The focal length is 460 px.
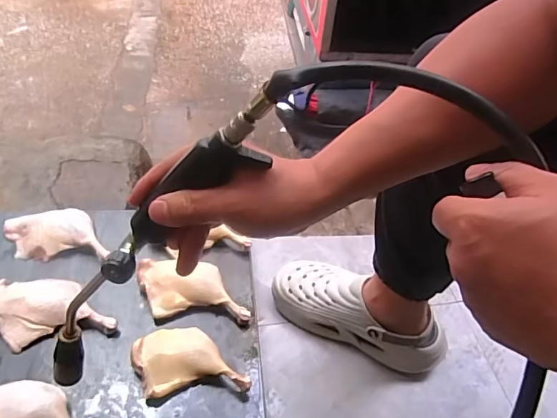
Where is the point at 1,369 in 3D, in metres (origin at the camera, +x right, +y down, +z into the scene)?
(-0.353, 0.205, 0.587)

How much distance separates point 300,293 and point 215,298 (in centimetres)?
13.8

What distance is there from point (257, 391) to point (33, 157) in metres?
0.77

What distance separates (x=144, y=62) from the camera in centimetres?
236.1

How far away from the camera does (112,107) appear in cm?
198.6

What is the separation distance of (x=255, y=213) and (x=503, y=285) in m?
0.15

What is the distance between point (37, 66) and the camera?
2.24 meters

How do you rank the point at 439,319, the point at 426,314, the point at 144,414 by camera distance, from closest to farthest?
the point at 144,414 → the point at 426,314 → the point at 439,319

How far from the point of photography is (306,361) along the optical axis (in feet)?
2.32

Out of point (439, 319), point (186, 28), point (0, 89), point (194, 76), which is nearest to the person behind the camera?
point (439, 319)

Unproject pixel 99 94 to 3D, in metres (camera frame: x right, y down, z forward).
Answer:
(-0.803, -0.513, 2.072)

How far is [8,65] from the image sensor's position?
2.21 m

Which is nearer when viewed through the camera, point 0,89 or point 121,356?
point 121,356

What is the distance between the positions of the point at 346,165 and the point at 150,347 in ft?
1.35

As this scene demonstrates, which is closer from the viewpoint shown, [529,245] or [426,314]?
[529,245]

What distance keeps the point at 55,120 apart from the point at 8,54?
662mm

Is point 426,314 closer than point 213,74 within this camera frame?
Yes

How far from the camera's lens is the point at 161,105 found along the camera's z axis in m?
2.10

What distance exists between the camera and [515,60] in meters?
0.32

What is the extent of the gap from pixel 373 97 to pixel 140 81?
134.7cm

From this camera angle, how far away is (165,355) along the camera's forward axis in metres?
0.60

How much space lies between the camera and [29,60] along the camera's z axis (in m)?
2.27

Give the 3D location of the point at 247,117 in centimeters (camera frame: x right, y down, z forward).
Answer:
(-1.9, -5.7, 28.5)
